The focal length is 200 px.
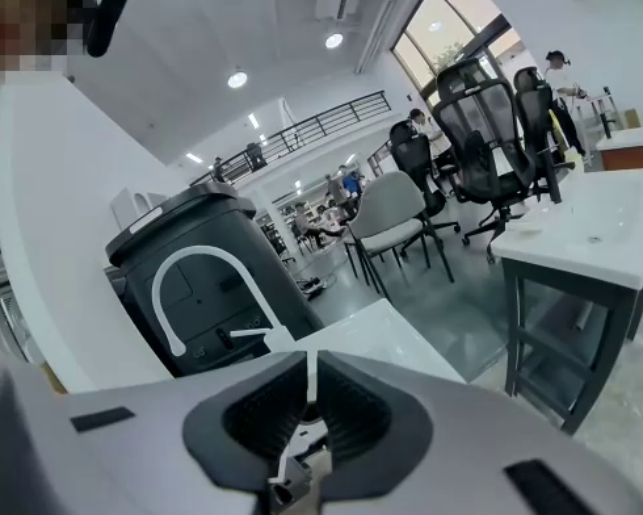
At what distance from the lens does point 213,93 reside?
150.58 inches

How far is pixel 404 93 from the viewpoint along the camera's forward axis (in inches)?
183.38

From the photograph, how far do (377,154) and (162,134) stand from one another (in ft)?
22.131

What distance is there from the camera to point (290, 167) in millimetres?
5495

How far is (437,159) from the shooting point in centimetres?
275.4

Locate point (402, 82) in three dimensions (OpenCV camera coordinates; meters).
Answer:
(2.402, -5.078, 4.442)

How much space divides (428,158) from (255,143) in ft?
17.902

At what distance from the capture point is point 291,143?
5.530 metres

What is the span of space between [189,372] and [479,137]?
1.798 m

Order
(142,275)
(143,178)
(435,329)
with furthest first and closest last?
(143,178), (435,329), (142,275)

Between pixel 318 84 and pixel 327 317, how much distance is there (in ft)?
21.332

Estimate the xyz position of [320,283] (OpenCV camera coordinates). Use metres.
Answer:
(-0.006, 0.283, 2.180)

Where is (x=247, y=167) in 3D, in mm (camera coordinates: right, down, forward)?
(-2254, -2760, 5527)

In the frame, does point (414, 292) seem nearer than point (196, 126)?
Yes

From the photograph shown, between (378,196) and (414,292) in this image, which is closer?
(378,196)

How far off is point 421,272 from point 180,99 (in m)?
6.195

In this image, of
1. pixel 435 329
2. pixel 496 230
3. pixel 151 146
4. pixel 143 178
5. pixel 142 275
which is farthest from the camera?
pixel 151 146

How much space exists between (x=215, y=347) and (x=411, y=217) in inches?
42.48

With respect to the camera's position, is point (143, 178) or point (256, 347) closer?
point (256, 347)

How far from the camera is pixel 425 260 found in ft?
4.850

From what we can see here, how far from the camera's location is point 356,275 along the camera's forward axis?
2044 millimetres

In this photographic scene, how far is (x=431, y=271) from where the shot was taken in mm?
1435

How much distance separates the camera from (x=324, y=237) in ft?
15.582
